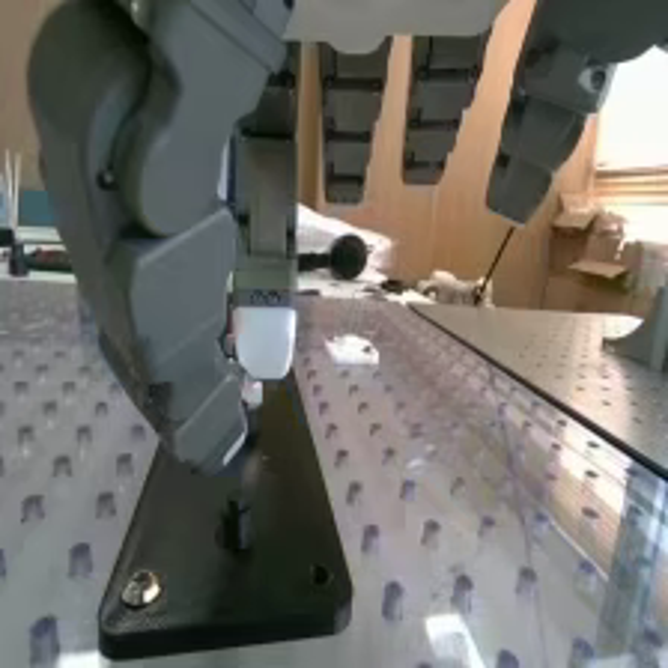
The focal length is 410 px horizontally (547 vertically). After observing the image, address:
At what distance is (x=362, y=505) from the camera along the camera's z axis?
16.8cm

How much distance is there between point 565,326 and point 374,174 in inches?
93.30

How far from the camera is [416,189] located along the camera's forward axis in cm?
286.2

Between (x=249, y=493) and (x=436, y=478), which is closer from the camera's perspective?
(x=249, y=493)

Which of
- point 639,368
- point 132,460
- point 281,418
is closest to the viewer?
point 132,460

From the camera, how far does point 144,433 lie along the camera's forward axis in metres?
0.201

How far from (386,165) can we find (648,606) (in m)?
2.810

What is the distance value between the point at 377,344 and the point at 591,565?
0.240 metres

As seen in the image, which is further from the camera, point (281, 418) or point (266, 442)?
point (281, 418)

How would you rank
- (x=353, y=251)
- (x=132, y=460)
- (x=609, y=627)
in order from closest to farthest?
1. (x=609, y=627)
2. (x=132, y=460)
3. (x=353, y=251)

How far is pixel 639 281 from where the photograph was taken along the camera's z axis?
2.570 meters

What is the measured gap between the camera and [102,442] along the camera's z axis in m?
0.191

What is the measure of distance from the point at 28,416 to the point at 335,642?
18.4 cm

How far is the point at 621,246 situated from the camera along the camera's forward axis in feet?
9.195

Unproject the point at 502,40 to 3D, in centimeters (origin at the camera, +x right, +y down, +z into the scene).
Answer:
(116.6, -156.7, 287.9)

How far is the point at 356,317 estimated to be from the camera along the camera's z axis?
1.526 ft

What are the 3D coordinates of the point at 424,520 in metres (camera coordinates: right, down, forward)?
(0.035, 0.057, 0.163)

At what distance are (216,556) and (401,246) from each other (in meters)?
2.855

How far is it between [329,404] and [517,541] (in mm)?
123

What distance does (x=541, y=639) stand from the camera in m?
0.120

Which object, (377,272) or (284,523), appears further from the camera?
(377,272)

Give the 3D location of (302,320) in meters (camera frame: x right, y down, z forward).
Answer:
(-0.037, -0.010, 0.427)

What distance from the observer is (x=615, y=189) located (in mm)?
3029
